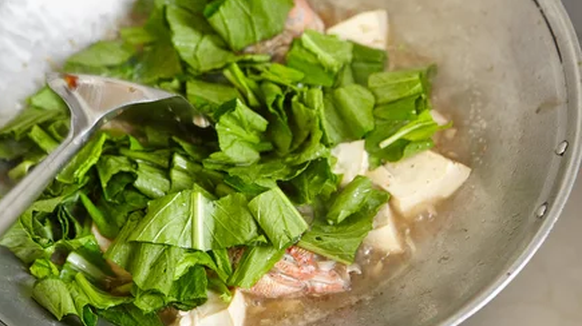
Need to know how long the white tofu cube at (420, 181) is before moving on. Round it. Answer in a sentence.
In real life, the white tofu cube at (420, 181) is about 0.05 metres long.
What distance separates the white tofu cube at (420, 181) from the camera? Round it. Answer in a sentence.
Along the camera's viewing axis, the white tofu cube at (420, 181) is 0.60 metres out.
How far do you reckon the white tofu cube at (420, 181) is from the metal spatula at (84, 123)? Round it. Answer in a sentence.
The distance separating the white tofu cube at (420, 181) and the metal spatula at (84, 123) is roughly 0.18 metres.
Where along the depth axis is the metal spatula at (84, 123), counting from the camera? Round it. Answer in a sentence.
The metal spatula at (84, 123) appears at a camera distance of 0.59 metres.
